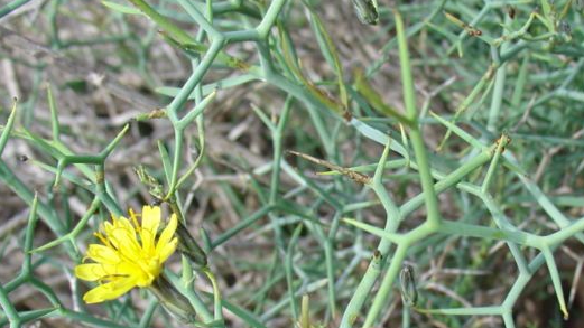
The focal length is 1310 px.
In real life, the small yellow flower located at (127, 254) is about seventeen millimetres long.
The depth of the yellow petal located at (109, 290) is one hundred seventy-nine millimetres.
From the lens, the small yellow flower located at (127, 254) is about one hundred eighty-one millimetres away.
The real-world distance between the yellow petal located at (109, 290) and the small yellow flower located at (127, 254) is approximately six millimetres.
